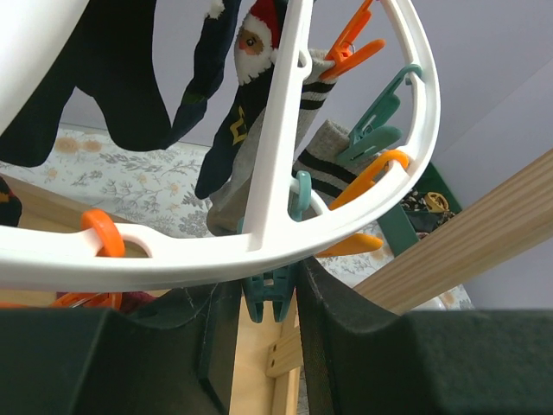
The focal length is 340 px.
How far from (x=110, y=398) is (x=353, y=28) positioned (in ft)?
0.853

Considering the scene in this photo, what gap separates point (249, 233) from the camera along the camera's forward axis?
0.095 meters

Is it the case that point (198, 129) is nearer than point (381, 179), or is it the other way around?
point (381, 179)

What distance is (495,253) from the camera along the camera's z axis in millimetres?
224

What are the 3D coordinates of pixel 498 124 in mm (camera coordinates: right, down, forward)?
(561, -210, 823)

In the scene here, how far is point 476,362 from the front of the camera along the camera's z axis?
3.0 centimetres

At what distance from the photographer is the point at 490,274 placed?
2.619 ft

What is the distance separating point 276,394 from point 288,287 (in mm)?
413

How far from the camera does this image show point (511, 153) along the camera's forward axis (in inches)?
31.11

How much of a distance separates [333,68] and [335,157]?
6.5 centimetres

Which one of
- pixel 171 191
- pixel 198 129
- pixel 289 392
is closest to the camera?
pixel 289 392

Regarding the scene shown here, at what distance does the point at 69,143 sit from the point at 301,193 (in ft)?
2.000

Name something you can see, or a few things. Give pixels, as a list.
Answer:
- white ring hanger [200, 260]

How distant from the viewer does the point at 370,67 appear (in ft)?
2.177

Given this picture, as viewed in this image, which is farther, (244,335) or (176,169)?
(176,169)

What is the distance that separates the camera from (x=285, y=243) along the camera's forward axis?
9.5 centimetres

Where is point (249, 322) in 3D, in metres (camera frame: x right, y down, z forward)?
(-0.032, 0.176, 0.530)

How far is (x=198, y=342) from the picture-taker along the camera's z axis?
65mm
